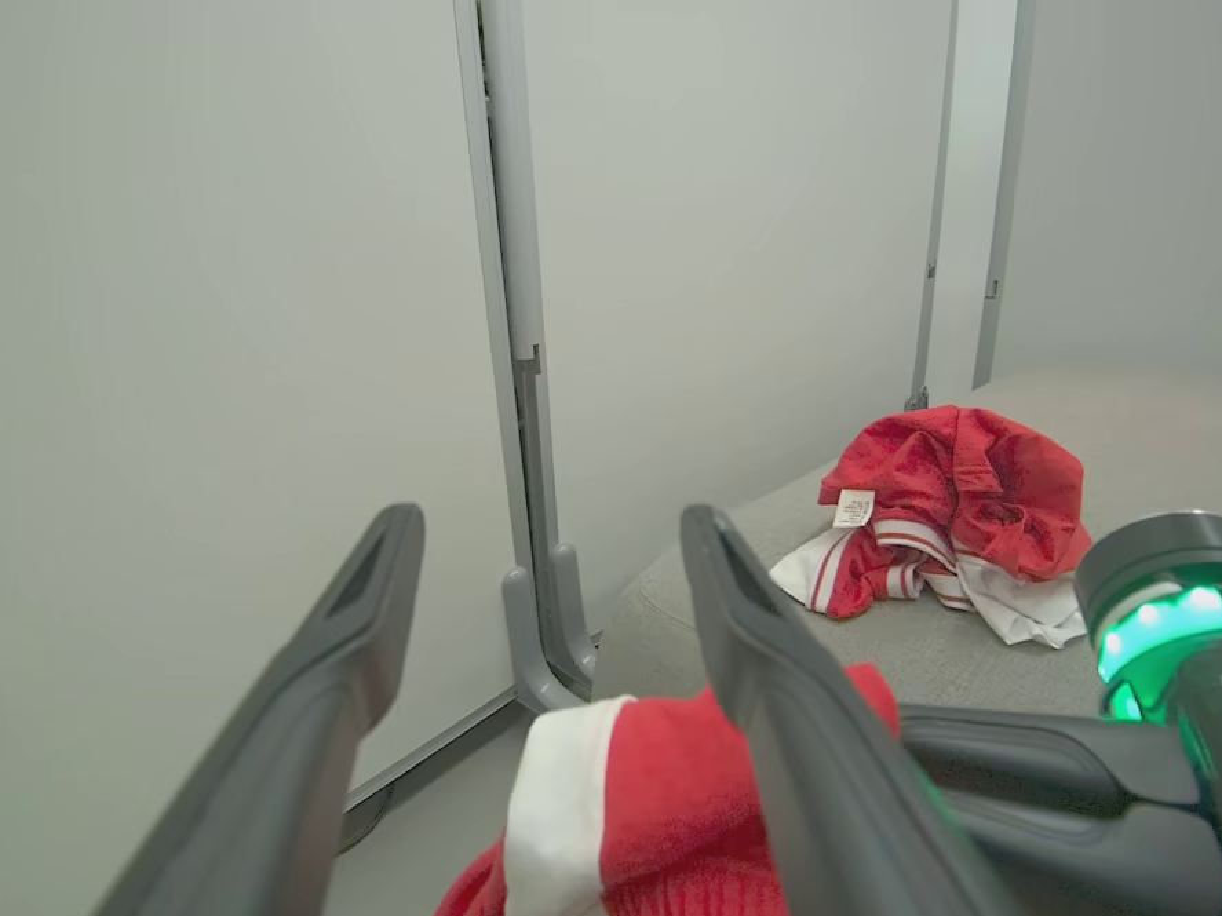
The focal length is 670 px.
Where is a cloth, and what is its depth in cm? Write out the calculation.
Pixel: (974, 535)
Endpoints: (929, 590), (956, 407)
Span in pixels = sqrt((956 - 929)**2 + (590 - 407)**2) = 185 px
Actual span ~ 12.7 cm
Depth = focal length * actual span / span in pixels = 670 * 12.7 / 185 = 46.0 cm
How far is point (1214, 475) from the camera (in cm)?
60.2
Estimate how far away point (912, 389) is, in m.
1.460
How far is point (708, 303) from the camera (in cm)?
93.4
